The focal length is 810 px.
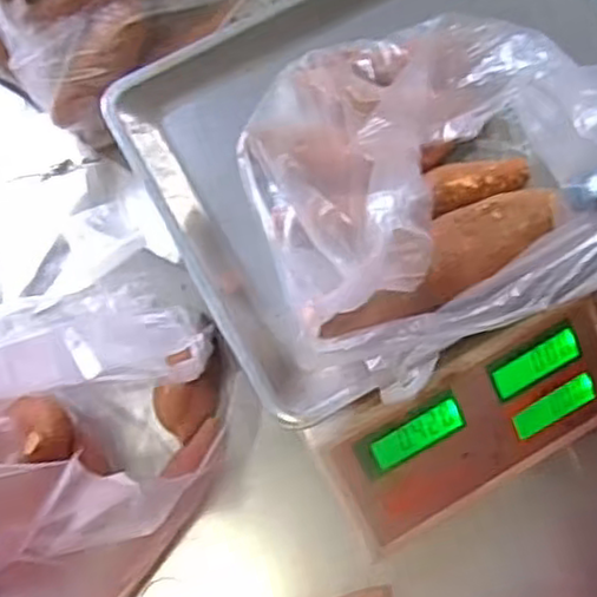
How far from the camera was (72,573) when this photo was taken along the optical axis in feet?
1.484

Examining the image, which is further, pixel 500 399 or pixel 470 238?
pixel 500 399

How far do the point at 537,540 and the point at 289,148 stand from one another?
297 millimetres

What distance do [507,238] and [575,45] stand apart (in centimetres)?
17.3

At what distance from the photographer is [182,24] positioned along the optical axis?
54.4 centimetres

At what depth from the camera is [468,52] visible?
41.8cm

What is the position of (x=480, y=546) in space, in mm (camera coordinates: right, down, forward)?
(117, 159, 514)

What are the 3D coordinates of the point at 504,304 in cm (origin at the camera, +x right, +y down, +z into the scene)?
(9.3, 0.3, 35.7)

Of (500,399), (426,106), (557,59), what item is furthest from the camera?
(500,399)

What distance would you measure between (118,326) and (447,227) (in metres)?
0.206

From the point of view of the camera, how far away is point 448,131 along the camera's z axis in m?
0.394

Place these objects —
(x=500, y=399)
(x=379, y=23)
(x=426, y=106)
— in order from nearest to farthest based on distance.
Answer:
(x=426, y=106)
(x=500, y=399)
(x=379, y=23)

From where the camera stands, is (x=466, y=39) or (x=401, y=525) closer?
(x=466, y=39)

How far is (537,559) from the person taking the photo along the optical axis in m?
0.513

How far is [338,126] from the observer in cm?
43.5

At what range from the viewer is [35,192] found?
582 millimetres

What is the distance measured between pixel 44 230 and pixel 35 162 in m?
0.068

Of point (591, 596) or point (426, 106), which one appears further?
point (591, 596)

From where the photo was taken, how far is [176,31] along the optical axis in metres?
0.543

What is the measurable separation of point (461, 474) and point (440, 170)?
0.183 meters

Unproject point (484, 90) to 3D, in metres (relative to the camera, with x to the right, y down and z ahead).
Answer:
(0.095, -0.106, 0.403)

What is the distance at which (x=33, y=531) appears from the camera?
1.192 feet

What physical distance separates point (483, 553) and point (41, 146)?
0.424 m
